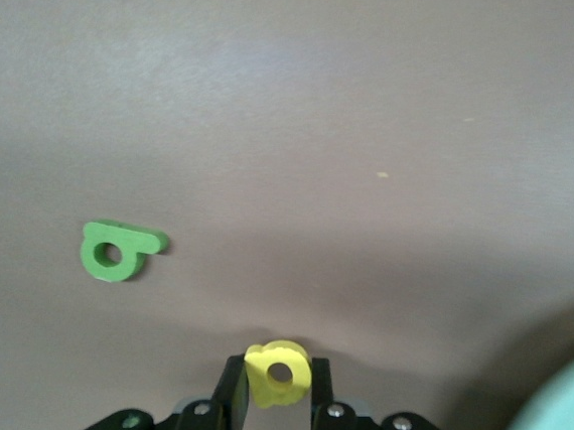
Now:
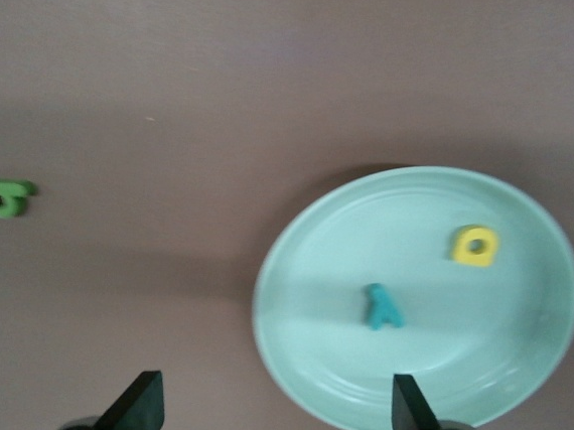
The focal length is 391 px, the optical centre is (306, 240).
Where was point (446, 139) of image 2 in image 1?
out of view
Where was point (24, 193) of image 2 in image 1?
[155, 250]
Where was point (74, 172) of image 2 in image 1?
[236, 231]
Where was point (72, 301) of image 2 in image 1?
hidden
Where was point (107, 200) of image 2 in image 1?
[271, 279]
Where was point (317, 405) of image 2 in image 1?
out of view
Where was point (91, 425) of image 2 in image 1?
on the gripper
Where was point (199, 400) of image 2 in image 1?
out of view
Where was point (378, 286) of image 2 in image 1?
out of view
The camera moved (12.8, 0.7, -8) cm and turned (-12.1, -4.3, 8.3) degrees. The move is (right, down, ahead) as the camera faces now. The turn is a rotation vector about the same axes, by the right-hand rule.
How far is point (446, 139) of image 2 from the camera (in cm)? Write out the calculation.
Match in image 1: out of view, so can't triangulate
Estimated depth ~ 22.6 cm
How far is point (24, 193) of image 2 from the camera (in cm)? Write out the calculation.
Match in image 1: (155, 250)
Lens distortion: small
Without the rotation = (155, 250) rotated by (12.1, 4.3, -8.3) degrees = (183, 187)
Parallax in x = 183 - 24 = 159 px
Pixels from centre = 183 - 306 = -123 px
Depth = (focal length * move right - pixels from centre * move ahead) / parallax = (391 * 12.8 - (-123) * (-8)) / 159 = (5004.8 - 984) / 159 = 4020.8 / 159 = 25.3 cm
